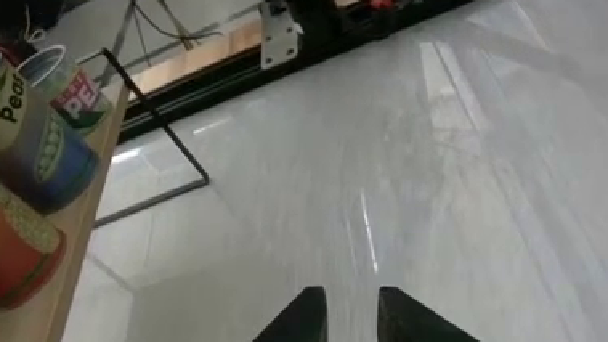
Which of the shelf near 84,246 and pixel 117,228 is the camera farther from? pixel 117,228
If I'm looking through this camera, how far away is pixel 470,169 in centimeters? roughly 44.1 cm
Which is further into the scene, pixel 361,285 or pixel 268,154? pixel 268,154
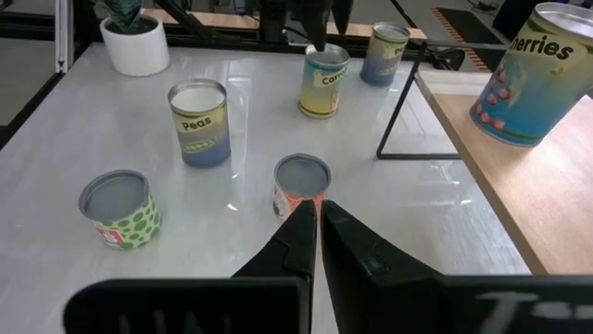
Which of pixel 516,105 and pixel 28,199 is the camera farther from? pixel 28,199
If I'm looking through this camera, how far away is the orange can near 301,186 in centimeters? roughly 33.1 cm
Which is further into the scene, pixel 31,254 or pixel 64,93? pixel 64,93
